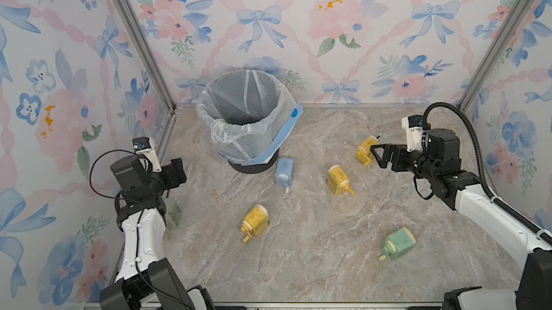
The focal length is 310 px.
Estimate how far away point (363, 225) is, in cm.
92.0
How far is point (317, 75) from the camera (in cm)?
115.8
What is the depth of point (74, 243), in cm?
73.7
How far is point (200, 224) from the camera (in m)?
0.924
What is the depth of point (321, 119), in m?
1.195
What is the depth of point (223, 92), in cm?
92.9
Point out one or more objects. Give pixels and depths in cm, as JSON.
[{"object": "yellow pencil sharpener", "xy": [255, 222], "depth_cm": 84.8}, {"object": "yellow pencil sharpener", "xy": [337, 180], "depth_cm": 93.2}, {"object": "clear trash bag blue band", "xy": [252, 113], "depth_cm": 103.1}, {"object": "black trash bin", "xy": [247, 170], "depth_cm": 103.4}, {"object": "blue pencil sharpener", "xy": [285, 167], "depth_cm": 95.9}]
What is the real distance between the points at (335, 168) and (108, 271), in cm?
72.4
